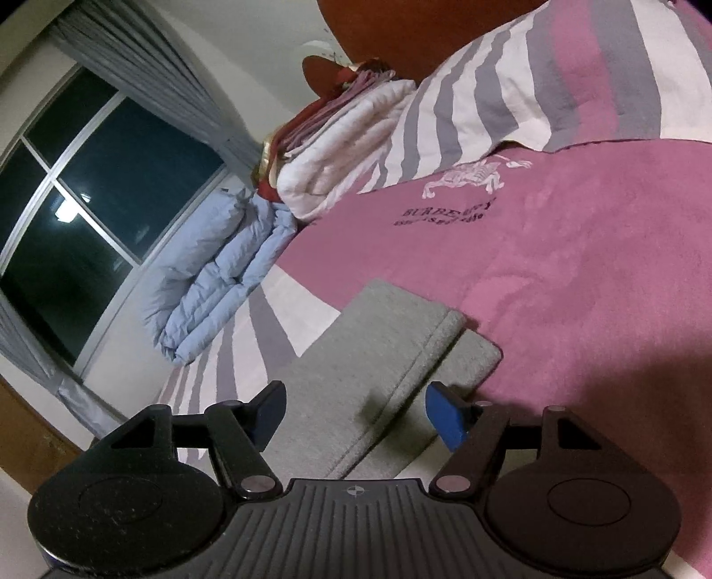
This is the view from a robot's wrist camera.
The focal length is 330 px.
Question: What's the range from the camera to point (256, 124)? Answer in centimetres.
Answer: Looking through the camera, point (256, 124) is about 160.6 centimetres away.

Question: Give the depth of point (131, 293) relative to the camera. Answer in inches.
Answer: In camera coordinates, point (131, 293) has a depth of 60.4 inches.

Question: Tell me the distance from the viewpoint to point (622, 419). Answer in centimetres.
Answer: Point (622, 419) is at a depth of 9.5 centimetres.

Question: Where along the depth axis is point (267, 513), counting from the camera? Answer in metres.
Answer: Point (267, 513) sits 0.048 metres from the camera.

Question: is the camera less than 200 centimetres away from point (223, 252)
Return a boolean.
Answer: true

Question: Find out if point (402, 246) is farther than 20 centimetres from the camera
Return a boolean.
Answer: true

